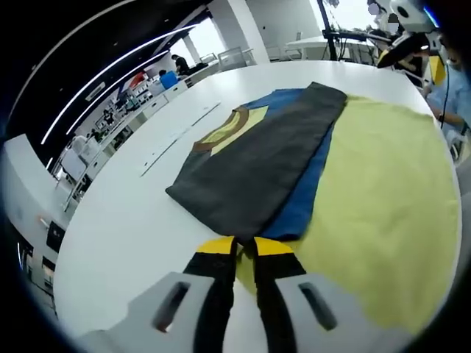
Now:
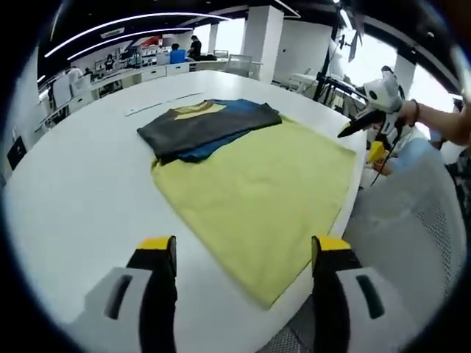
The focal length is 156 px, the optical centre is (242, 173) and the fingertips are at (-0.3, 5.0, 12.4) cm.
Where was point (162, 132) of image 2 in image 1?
[207, 183]
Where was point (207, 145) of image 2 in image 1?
[297, 194]
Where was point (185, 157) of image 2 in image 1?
[279, 236]
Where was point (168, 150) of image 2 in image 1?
[241, 224]
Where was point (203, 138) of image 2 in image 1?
[283, 180]
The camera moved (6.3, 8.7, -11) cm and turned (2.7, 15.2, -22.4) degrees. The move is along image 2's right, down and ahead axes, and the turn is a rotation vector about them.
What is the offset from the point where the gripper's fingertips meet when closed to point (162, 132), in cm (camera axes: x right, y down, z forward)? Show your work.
Match in image 1: (207, 183)
Lens distortion: too large to triangulate
Depth ~ 28.5 cm
Right of the camera ~ -16.6 cm
Down from the camera ~ -8.7 cm
Offset = (right, down, depth) - fingertips = (-16.6, -8.7, 28.5) - (-0.3, 5.0, 12.4) = (-16.3, -13.7, 16.1) cm
Would closing now pinch that exact spot? no
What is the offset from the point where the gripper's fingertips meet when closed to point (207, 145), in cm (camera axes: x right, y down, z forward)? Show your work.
Match in image 1: (297, 194)
Lens distortion: small
Without the rotation = (297, 194) rotated by (-2.7, -15.2, 22.4) degrees = (242, 211)
Disparity in y = 211 - 145 = 66 px
Pixels from centre = 211 - 173 = 38 px
Depth = (focal length * move down - pixels from centre * move ahead) / disparity = (156 * 8.7 - 38 * (-11)) / 66 = (1357.2 - (-418)) / 66 = 1775.2 / 66 = 26.9 cm
Right of the camera ~ -6.3 cm
Down from the camera ~ -5.0 cm
Offset = (right, down, depth) - fingertips = (-6.3, -5.0, 26.9) - (-0.3, 5.0, 12.4) = (-6.0, -10.0, 14.5) cm
Would closing now pinch that exact spot? no
